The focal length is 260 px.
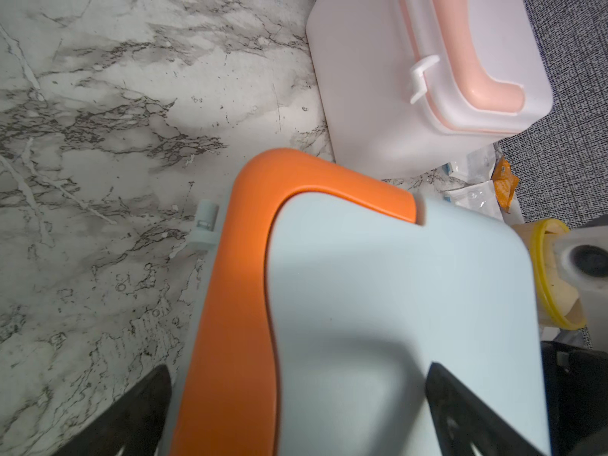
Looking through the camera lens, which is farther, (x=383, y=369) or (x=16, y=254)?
(x=16, y=254)

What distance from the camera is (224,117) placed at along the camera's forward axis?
0.226 meters

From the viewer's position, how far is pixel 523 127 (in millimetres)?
234

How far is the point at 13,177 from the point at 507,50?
34.6 cm

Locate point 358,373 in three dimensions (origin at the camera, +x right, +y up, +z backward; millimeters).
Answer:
(17, -44, -83)

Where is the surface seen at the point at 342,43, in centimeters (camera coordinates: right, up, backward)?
(3.7, 17.3, -26.0)

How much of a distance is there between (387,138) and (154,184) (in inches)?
8.11

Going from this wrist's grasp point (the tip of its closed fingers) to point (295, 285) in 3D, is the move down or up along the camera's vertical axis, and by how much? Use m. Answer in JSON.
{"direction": "up", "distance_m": 0.035}

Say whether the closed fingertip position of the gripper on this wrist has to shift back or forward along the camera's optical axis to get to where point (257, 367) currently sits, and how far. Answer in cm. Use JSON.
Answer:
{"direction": "back", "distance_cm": 2.2}

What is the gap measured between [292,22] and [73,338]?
334 mm

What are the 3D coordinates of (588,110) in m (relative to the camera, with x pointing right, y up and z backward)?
(0.514, 0.199, -0.492)

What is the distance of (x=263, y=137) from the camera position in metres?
0.242

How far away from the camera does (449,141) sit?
0.791 ft

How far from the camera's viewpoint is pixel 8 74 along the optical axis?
0.520 ft

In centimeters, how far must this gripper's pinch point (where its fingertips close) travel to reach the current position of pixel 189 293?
12.9

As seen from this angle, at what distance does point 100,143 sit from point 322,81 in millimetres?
219

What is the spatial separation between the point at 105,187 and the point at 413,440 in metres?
0.220

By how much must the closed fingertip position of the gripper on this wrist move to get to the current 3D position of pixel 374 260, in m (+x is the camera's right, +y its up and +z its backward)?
(0.030, 0.041, 0.000)

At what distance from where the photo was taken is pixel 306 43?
0.287 metres

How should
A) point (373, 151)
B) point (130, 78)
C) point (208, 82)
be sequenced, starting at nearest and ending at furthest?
point (130, 78) < point (208, 82) < point (373, 151)

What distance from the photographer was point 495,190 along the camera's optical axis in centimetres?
42.9

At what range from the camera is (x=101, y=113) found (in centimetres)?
18.0

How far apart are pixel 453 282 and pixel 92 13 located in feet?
0.956

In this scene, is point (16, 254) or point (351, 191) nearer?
point (351, 191)

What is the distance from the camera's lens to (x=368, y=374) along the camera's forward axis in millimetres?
84

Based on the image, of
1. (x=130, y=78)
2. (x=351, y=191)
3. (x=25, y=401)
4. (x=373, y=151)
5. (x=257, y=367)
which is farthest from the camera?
(x=373, y=151)
